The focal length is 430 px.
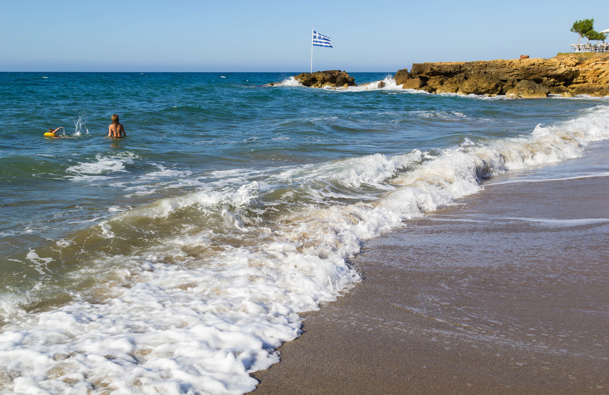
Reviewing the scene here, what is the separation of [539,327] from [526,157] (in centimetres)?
775

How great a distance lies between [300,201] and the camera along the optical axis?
6.29 metres

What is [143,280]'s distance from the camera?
3.65 meters

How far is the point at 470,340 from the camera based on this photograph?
270 centimetres

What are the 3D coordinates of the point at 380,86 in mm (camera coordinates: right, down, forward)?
(7684, -11181, 43406)

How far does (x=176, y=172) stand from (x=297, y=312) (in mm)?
6156

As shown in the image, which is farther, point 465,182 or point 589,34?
point 589,34

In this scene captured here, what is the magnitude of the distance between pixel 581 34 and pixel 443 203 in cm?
5587

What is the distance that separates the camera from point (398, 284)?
3.58 m

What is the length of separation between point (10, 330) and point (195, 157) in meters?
7.60

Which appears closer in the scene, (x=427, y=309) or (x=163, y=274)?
(x=427, y=309)

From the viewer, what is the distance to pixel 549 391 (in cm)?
220

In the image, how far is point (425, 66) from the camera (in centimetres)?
3953

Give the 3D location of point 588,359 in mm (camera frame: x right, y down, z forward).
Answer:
(1620, 925, 2457)

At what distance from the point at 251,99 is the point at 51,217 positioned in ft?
79.3

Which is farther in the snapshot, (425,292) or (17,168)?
(17,168)

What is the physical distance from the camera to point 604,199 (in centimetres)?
590

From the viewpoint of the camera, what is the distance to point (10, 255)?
4.17 metres

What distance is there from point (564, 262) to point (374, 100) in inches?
1044

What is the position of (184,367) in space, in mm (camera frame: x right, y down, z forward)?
(-669, 950, 2404)

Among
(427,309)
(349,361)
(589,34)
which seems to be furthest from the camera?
(589,34)

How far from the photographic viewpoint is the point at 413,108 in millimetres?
24531

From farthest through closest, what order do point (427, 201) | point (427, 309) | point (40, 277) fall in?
point (427, 201) → point (40, 277) → point (427, 309)
